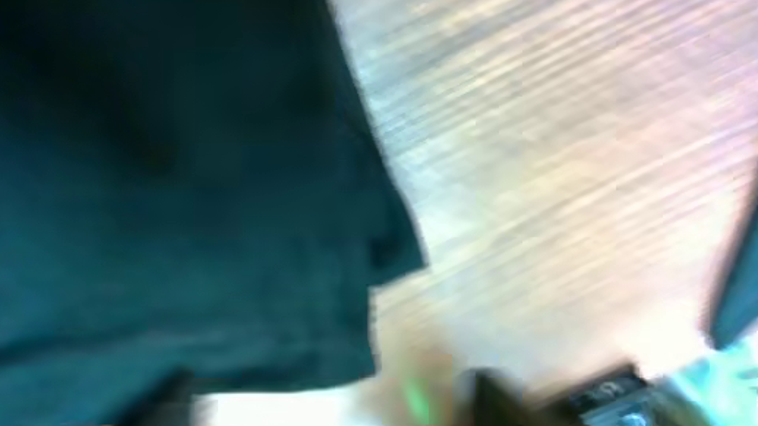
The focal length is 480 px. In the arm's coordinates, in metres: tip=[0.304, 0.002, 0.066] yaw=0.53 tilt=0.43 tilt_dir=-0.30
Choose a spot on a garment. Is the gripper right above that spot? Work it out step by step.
Garment: at (138, 220)
Going straight down, the gripper lands at: (264, 184)
Offset right in the image ≈ -0.038 m
Offset up in the image ≈ -0.006 m
Image right, in the arm's axes = (cos(yaw), sin(yaw)) = (cos(0.53), sin(0.53)) = (0.863, 0.506)
Image up, in the arm's axes = (-sin(yaw), cos(yaw)) = (-0.506, 0.863)
Move = offset right × image right + offset up × image up = -0.038 × (0.863, 0.506) + (-0.006) × (-0.506, 0.863) = (-0.030, -0.024) m
Goal = tip + move = (0.304, 0.002) + (-0.030, -0.024) = (0.274, -0.022) m
Length of the move = √((-0.030)² + (-0.024)²) = 0.038 m
Lined up (within 0.02 m)? 0.038 ≥ 0.02, so no
